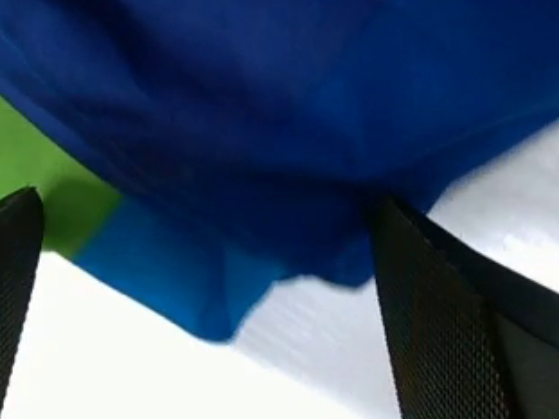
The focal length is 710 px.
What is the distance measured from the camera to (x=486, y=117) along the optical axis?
13.6 cm

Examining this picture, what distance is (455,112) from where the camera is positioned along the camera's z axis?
5.27 inches

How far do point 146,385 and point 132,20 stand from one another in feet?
0.460

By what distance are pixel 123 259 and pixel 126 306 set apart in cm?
5.7

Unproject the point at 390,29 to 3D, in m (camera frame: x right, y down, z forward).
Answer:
(0.020, -0.032, 0.125)

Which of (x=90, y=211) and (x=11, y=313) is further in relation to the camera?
(x=90, y=211)

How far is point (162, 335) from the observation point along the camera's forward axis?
0.710 ft

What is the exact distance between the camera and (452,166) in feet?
0.486

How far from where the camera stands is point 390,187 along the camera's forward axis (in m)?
0.146

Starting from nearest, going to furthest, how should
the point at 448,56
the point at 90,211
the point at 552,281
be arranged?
the point at 448,56
the point at 90,211
the point at 552,281

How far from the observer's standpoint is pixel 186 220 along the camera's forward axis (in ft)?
0.502

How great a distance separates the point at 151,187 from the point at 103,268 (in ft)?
0.095

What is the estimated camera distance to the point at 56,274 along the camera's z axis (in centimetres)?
21.2

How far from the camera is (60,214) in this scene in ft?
0.503

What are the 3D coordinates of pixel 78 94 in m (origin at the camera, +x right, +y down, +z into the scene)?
(-0.036, -0.020, 0.122)

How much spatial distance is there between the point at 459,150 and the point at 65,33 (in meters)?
0.080

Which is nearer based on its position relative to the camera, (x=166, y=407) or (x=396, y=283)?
(x=396, y=283)

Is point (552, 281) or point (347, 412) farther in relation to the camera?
point (347, 412)

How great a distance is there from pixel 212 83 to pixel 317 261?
0.176 ft

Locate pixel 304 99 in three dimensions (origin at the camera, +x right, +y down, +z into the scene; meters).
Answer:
(0.004, -0.020, 0.129)

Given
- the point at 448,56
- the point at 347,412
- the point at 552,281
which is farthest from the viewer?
the point at 347,412

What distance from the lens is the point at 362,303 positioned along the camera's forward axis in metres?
0.200

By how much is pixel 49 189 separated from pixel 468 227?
0.103 m
